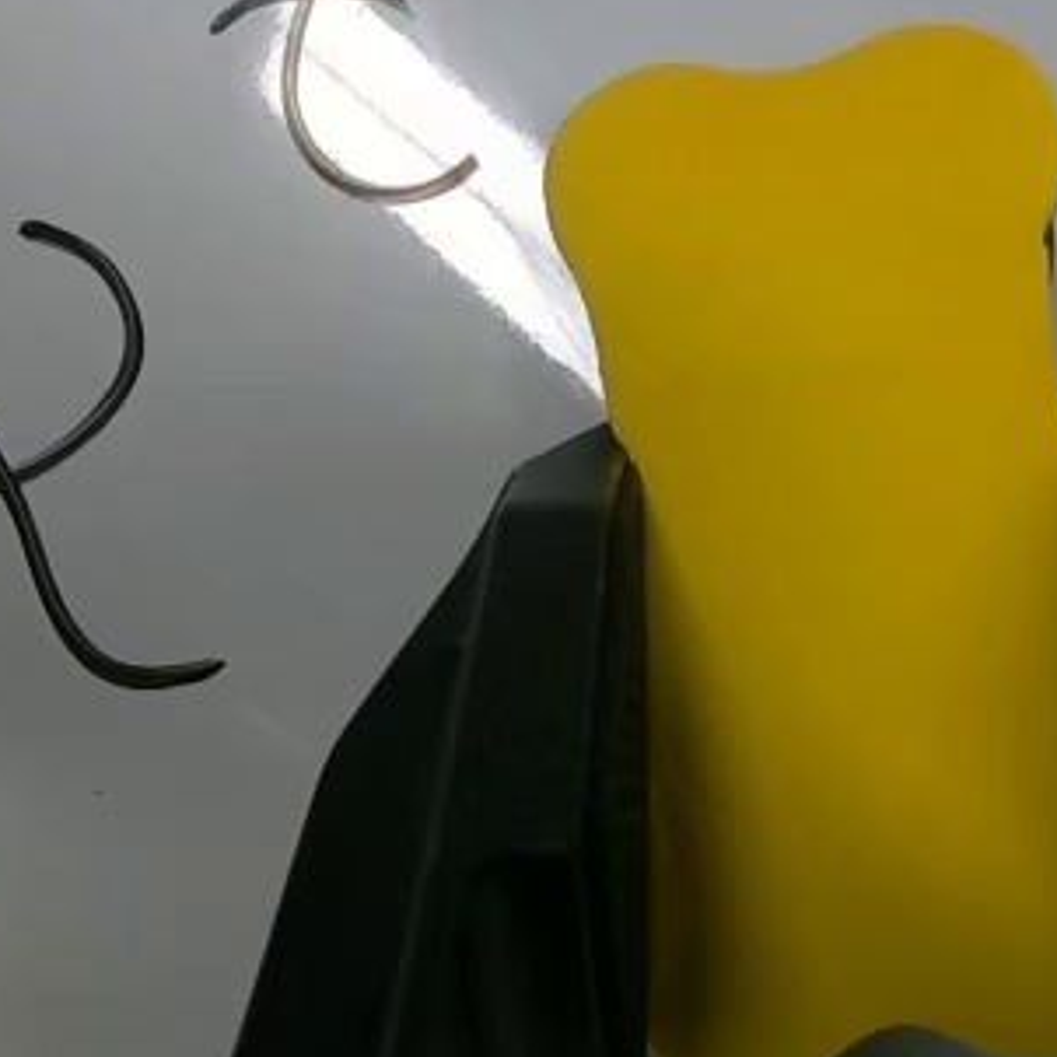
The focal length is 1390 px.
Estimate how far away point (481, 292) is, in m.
0.124
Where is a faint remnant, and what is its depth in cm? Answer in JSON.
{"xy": [295, 89], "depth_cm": 12.7}
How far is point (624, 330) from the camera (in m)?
0.090
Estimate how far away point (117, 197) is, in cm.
12.4
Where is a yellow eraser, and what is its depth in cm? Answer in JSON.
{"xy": [859, 554], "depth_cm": 8.3}
